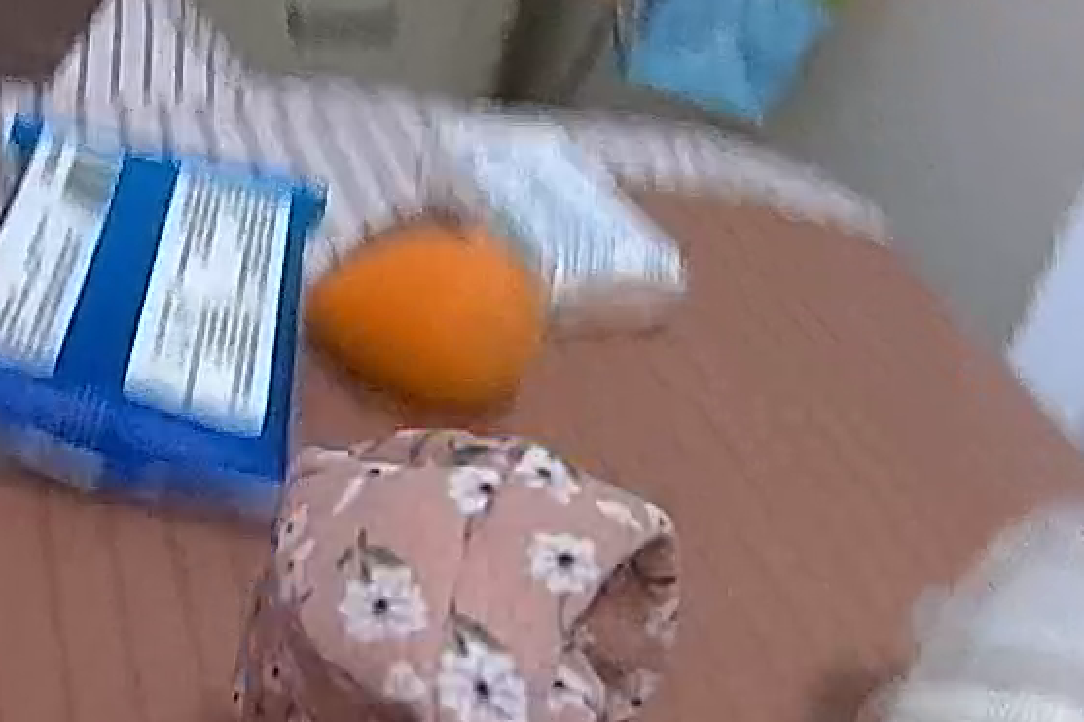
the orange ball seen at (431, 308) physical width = 49 millimetres
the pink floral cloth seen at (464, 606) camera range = 119 millimetres
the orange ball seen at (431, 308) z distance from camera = 325 millimetres
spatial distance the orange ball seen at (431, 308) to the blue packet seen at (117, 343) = 70 millimetres
